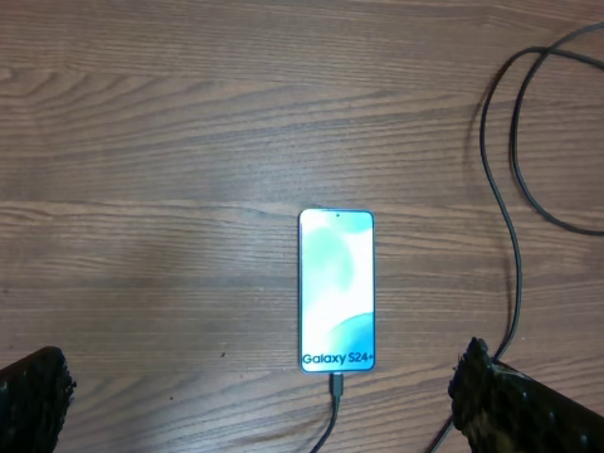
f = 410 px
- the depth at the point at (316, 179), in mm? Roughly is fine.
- 412 mm.
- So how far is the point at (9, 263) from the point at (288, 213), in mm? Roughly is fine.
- 260 mm.
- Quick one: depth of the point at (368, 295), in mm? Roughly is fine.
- 408 mm.
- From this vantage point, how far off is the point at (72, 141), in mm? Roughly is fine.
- 362 mm.
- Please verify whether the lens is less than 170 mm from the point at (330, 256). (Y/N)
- N.
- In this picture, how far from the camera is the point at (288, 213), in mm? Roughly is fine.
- 404 mm.
